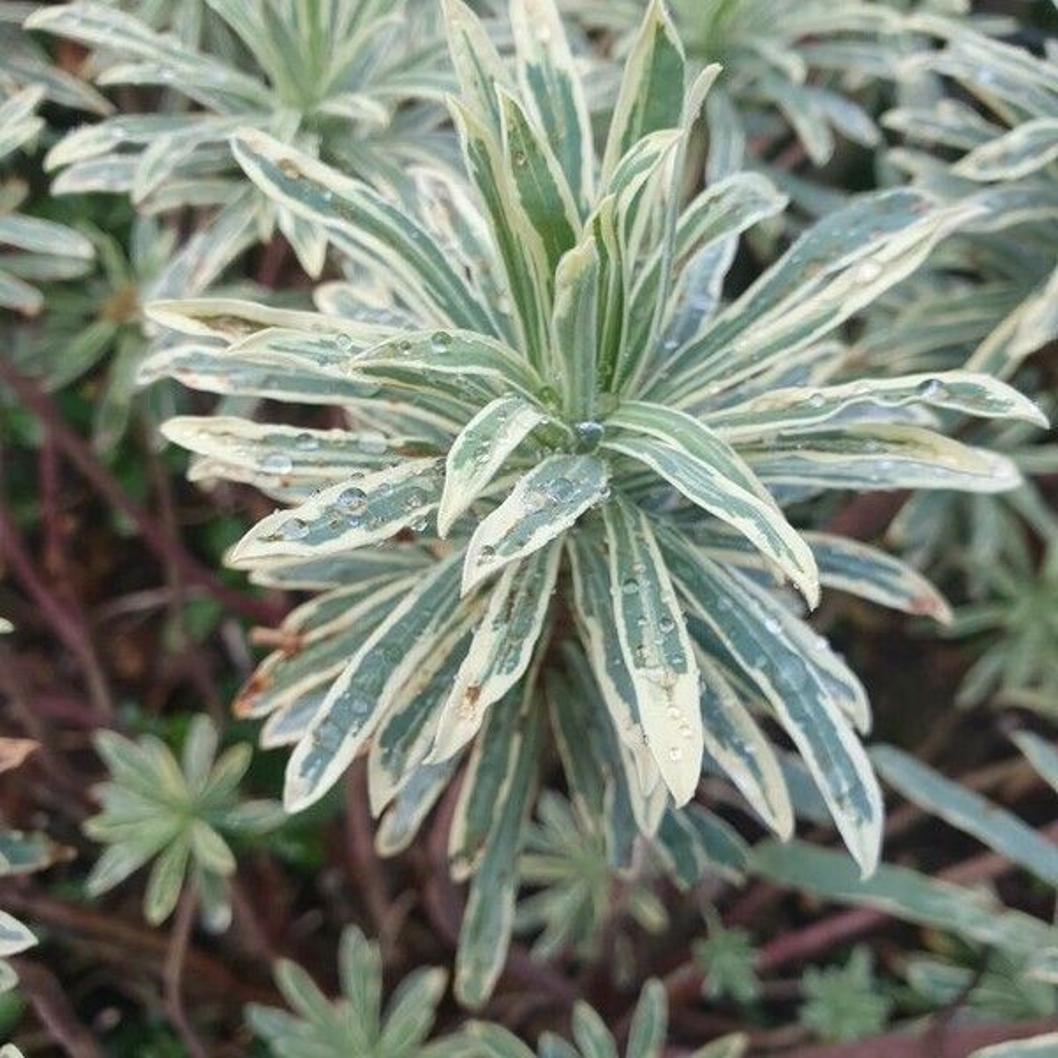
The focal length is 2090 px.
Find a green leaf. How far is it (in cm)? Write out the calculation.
Position in the image: (864, 399)
Endpoints: (706, 420), (1027, 399)
Size in the image = √((1027 - 706)² + (420 - 399)²) = 322 px
True size ≈ 5.8 cm
Depth = focal length × true size / size in the image = 2090 × 5.8 / 322 = 37.6 cm
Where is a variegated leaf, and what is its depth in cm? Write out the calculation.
Position in the image: (789, 693)
Endpoints: (672, 538), (877, 859)
Size in the image = √((877 - 672)² + (859 - 538)²) = 381 px
True size ≈ 7.1 cm
Depth = focal length × true size / size in the image = 2090 × 7.1 / 381 = 38.9 cm
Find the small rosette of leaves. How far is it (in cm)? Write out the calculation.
Position in the image: (173, 819)
Endpoints: (171, 912), (193, 720)
Size in the image = √((193 - 171)² + (912 - 720)²) = 193 px
True size ≈ 4.3 cm
Depth = focal length × true size / size in the image = 2090 × 4.3 / 193 = 46.6 cm
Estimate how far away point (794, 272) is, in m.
0.415
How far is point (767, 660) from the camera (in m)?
0.393
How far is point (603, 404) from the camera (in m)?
0.393
